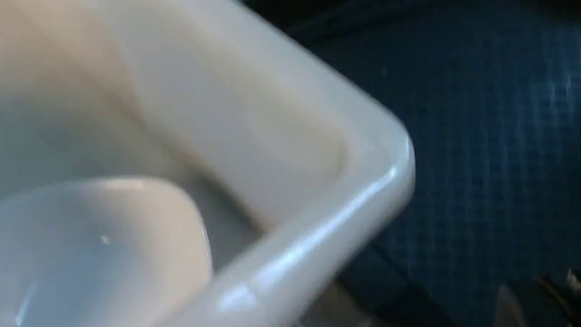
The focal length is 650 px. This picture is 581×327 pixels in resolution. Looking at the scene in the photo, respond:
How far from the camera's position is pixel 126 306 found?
33.9 centimetres

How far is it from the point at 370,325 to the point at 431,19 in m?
0.232

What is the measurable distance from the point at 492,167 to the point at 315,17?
0.169m

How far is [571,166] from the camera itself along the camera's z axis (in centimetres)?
39.2

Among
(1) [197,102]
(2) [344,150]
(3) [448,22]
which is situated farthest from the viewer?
(3) [448,22]

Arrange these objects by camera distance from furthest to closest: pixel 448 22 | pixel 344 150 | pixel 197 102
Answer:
pixel 448 22 > pixel 197 102 > pixel 344 150

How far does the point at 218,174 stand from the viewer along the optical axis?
372mm

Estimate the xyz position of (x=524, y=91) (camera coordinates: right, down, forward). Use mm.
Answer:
(153, -47, 426)

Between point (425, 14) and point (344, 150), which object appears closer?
point (344, 150)

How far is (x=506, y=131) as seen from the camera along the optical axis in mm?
409

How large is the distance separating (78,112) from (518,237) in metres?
0.288

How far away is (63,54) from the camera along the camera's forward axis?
0.468 m

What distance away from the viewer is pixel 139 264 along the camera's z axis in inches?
13.77

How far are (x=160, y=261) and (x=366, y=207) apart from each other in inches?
6.32

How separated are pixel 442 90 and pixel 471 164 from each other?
0.060 metres

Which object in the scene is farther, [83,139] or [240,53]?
[83,139]

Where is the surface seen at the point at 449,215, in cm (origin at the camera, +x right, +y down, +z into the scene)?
(9.2, 3.0, 37.8)

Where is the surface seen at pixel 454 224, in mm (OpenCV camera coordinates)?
(94, 35, 375)

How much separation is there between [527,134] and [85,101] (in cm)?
28.8

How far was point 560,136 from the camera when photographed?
1.327ft

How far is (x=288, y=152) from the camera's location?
28.4 cm

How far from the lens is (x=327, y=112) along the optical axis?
247 millimetres
